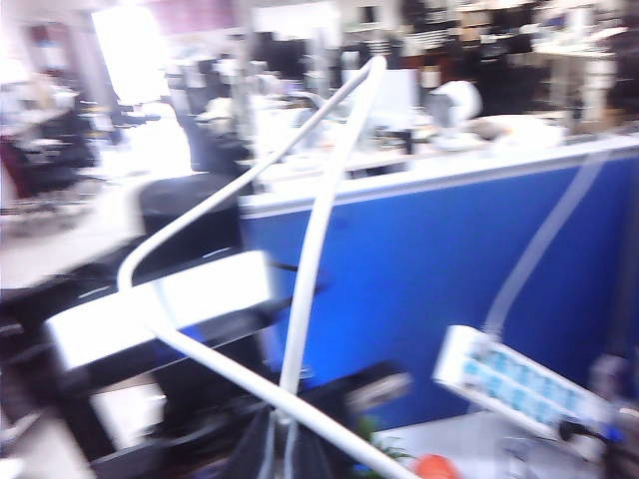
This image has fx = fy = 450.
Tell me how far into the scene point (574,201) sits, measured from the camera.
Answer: 65.3 cm.
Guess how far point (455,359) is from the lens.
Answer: 69.7 cm.
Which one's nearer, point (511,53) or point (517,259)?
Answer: Point (517,259).
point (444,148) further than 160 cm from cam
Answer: Yep.
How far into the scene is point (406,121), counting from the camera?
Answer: 234.7 cm.
